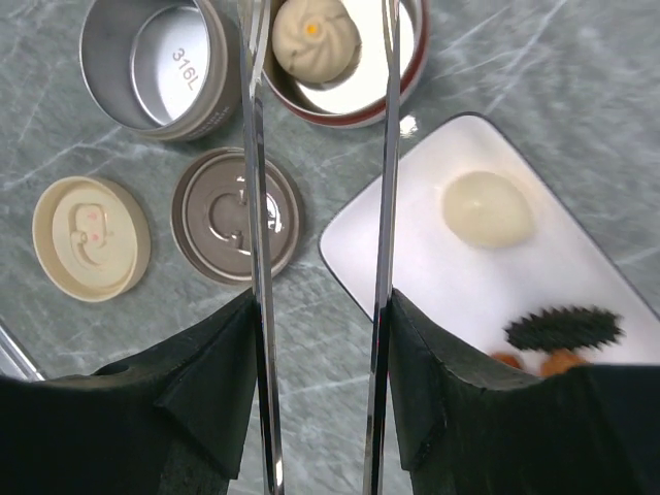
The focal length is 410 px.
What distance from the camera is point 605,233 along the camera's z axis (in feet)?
0.946

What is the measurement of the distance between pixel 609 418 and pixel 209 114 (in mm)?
313

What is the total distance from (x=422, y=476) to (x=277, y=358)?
0.297 meters

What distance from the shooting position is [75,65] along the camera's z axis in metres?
0.365

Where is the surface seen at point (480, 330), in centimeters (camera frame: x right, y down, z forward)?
(10.9, 6.5, 30.9)

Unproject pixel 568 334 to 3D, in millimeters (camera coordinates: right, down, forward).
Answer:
(159, 62, 277)

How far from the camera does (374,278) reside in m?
0.316

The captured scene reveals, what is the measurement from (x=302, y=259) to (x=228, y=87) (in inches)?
5.75

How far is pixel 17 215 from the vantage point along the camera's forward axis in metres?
0.409

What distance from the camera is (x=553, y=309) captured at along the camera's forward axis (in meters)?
0.290

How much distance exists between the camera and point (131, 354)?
40.4 centimetres

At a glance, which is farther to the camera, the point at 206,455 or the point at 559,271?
the point at 559,271

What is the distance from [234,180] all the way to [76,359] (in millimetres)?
269

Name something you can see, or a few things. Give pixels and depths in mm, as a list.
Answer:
- white rectangular plate (423, 270): 312 mm
- pale cream round bun (487, 209): 266 mm

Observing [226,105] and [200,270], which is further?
[200,270]

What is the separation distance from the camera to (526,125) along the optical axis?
0.289 metres

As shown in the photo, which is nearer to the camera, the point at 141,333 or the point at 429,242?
the point at 429,242

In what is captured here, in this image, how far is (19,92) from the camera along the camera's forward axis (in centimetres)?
38.4
